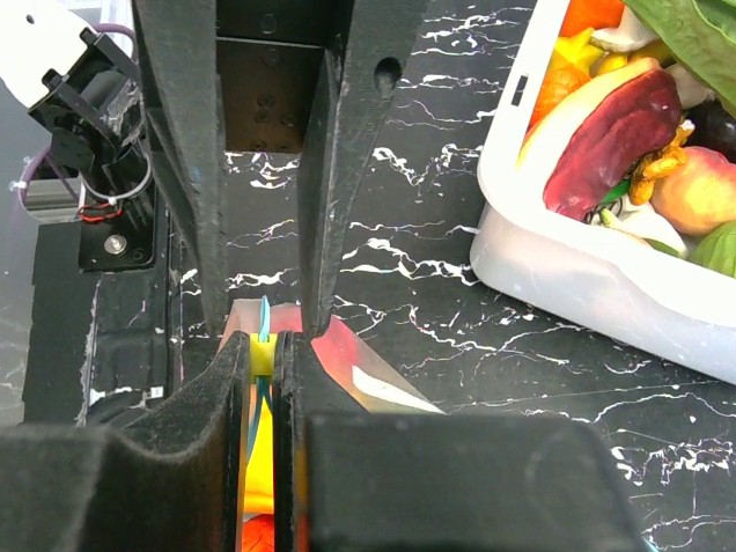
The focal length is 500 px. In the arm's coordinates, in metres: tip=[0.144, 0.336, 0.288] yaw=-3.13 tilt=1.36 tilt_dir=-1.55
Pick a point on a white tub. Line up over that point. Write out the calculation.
White tub: at (681, 311)
Spot straight below the gripper: (281, 467)
Gap right in the image ≈ 0.259 m
Gap up in the image ≈ 0.074 m
Image right, in the arm's axes = (cos(yaw), sin(yaw)) = (cos(-3.13), sin(-3.13)) = (-1.000, -0.012)
Image up, in the arm's axes = (-sin(yaw), cos(yaw)) = (0.012, -1.000)
Move = gap right × image right + gap up × image up = 0.259 × (-1.000, -0.012) + 0.074 × (0.012, -1.000) = (-0.258, -0.077) m
New position = tip + move = (0.144, 0.336) + (-0.258, -0.077) = (-0.114, 0.259) m
Length of the move = √((-0.258)² + (-0.077)²) = 0.269 m
Lined up before the move (within 0.02 m)? 0.269 ≥ 0.02, so no
